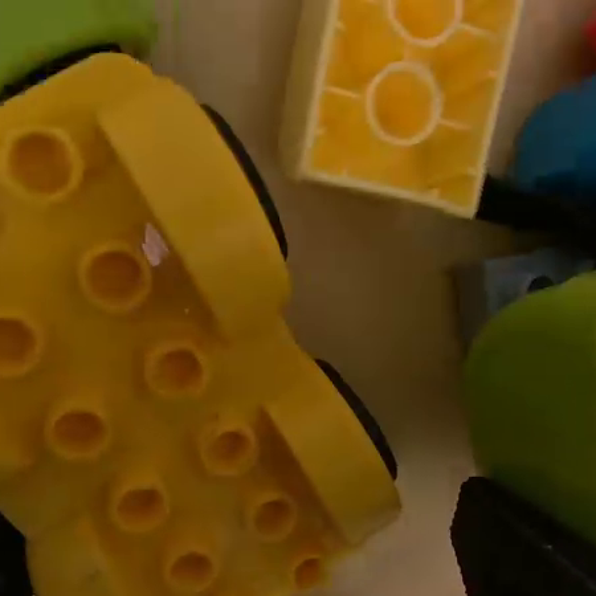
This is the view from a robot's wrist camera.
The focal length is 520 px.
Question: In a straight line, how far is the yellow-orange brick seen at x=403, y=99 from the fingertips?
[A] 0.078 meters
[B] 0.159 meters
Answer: A

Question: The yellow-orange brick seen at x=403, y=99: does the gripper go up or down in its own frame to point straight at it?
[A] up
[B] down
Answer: A

